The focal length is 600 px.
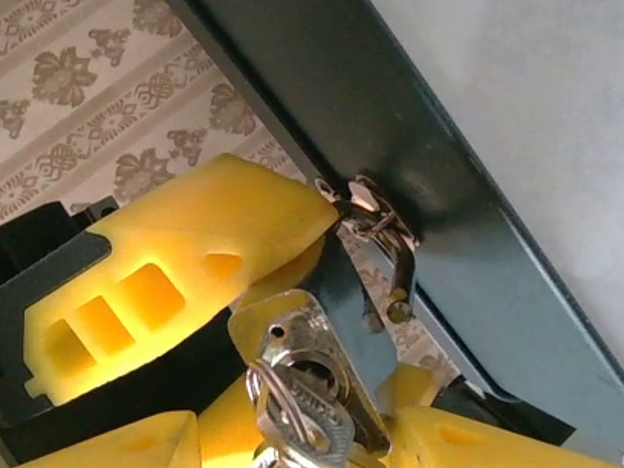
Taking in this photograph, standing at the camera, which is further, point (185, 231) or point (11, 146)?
point (11, 146)

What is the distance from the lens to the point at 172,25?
2.204ft

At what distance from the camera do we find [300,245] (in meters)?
0.095

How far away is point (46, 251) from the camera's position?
0.148 meters

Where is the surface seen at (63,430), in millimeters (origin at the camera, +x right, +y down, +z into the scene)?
(-57, 45, 136)

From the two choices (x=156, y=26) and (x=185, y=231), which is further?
(x=156, y=26)

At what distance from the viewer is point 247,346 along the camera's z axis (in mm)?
87

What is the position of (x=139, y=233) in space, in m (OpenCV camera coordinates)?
(-0.029, 0.000, 0.098)

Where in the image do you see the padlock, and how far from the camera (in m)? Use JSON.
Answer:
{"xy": [283, 329], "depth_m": 0.084}

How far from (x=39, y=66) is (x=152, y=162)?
0.528 ft

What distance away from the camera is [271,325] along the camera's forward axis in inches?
3.34

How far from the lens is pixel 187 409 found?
158mm

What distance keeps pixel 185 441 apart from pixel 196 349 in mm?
83

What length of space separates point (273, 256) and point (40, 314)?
0.048 m

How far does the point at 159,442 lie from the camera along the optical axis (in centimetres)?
7.8

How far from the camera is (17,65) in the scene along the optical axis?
62.8cm

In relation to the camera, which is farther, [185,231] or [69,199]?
[69,199]
